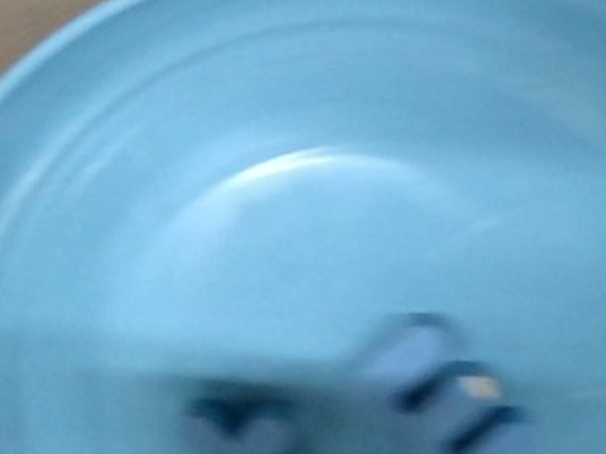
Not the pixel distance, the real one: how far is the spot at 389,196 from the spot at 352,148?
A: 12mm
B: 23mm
A

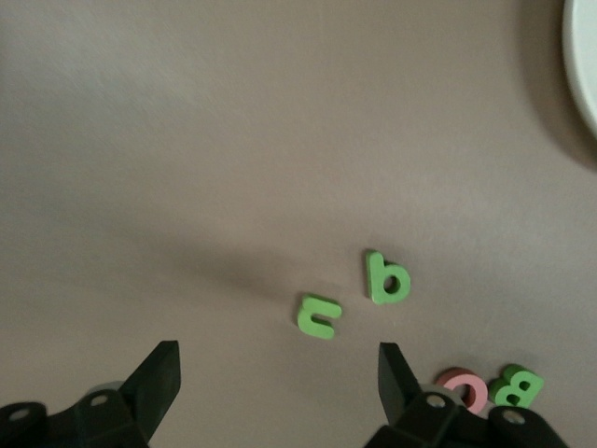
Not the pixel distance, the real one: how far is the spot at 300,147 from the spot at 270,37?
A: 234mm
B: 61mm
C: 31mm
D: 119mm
B

